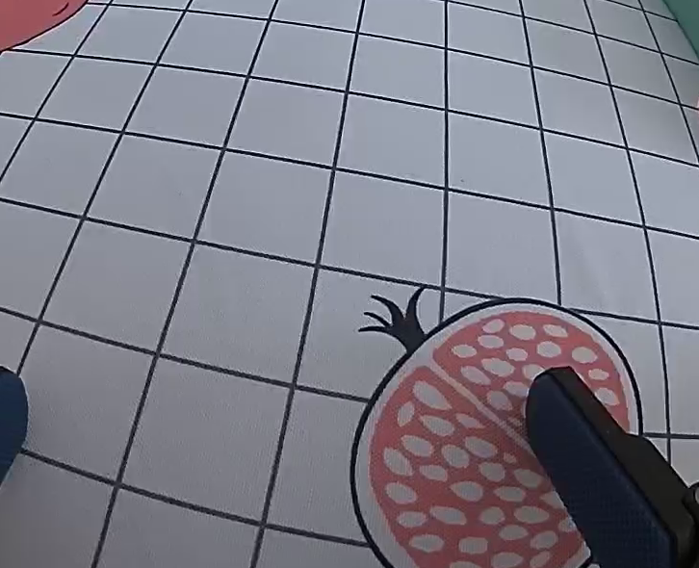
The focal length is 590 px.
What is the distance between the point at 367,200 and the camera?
145 mm

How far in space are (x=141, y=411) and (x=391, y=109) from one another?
105 millimetres

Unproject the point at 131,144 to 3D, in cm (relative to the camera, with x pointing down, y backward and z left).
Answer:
(-3.6, -14.7, 5.8)

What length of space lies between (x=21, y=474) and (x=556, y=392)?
0.10 meters

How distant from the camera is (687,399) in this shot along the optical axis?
0.414 feet

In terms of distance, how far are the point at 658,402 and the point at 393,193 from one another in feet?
0.28

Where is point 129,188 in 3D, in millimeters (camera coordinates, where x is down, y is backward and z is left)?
(-23, -140, 55)

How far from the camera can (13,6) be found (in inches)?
6.87

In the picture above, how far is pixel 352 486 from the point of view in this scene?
11.1cm

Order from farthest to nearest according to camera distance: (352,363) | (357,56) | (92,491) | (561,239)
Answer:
(357,56)
(561,239)
(352,363)
(92,491)

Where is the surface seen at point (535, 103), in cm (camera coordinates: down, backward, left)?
(-5.3, -17.0, -5.8)

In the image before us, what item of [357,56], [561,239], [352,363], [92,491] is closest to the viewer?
[92,491]

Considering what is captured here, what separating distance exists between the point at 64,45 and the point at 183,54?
0.04 m

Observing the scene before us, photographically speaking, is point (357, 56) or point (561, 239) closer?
point (561, 239)

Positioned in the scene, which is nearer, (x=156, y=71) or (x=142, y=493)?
(x=142, y=493)

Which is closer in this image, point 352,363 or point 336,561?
point 336,561

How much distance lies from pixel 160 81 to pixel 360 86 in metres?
0.06

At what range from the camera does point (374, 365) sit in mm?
124

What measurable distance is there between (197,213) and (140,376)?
0.141ft

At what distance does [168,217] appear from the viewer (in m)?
0.14

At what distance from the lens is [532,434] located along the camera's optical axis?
0.12m

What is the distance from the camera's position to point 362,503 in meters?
0.11

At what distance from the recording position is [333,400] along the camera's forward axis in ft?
0.39
